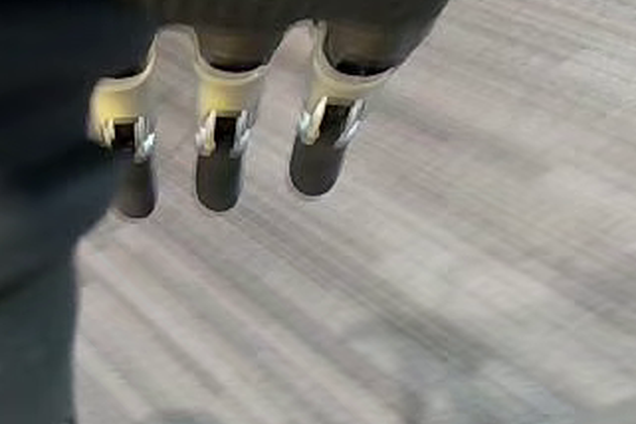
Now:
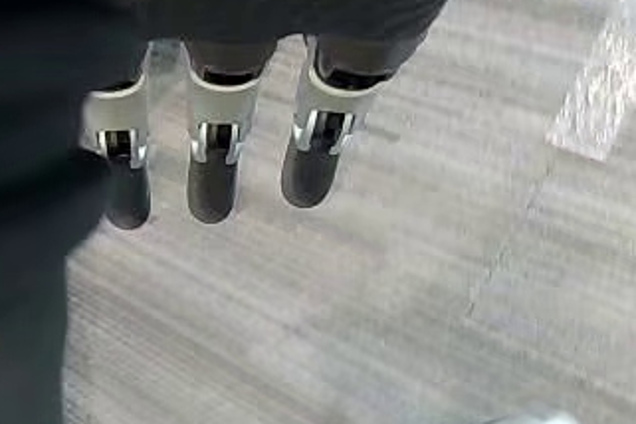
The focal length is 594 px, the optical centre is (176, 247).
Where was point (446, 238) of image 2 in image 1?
[608, 166]
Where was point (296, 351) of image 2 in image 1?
[425, 268]
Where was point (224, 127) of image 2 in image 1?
on the gripper
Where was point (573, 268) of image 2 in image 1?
out of view
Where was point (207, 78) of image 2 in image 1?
on the gripper
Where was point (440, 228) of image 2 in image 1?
[603, 156]
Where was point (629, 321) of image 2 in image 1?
out of view
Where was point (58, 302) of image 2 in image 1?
on the gripper
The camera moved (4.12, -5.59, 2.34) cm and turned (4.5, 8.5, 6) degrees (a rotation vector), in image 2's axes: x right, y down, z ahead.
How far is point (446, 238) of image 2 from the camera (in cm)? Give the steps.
In image 1: (608, 166)
Lens distortion: small
Corrected for the turn = (608, 166) rotated by (-4.5, -8.5, -6) degrees = (475, 182)
Shift in y = 182 - 238 = -56 px
Pixels from centre = 182 - 247 = -65 px
Depth = (focal length * move down - pixels from centre * move ahead) / shift = (594 * (-5.59) - (-65) * 2.34) / (-56) = (-3320.46 - (-152.1)) / (-56) = -3168.36 / (-56) = 56.6 cm
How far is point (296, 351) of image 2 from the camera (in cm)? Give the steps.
In image 1: (425, 268)
Lens distortion: small
Corrected for the turn = (425, 268) rotated by (-4.5, -8.5, -6) degrees = (331, 292)
Shift in y = 292 - 351 = -59 px
Pixels from centre = 292 - 247 = 45 px
Depth = (focal length * move down - pixels from centre * move ahead) / shift = (594 * (-5.59) - 45 * 2.34) / (-59) = (-3320.46 - 105.3) / (-59) = -3425.76 / (-59) = 58.1 cm
